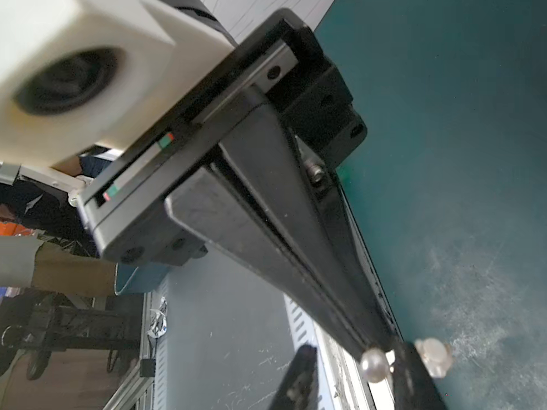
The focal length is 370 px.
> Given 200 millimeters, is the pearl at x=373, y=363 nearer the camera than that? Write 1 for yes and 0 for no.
1
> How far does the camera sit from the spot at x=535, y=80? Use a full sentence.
Measured from the camera, the spot at x=535, y=80 is 282 millimeters away.
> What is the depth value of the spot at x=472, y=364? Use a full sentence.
In camera coordinates, the spot at x=472, y=364 has a depth of 280 millimeters.
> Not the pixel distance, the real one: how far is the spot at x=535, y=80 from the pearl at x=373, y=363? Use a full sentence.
The spot at x=535, y=80 and the pearl at x=373, y=363 sit about 301 millimeters from each other.
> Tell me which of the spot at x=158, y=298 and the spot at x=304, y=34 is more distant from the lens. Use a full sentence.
Of the pair the spot at x=158, y=298 and the spot at x=304, y=34, the one farther out is the spot at x=158, y=298.
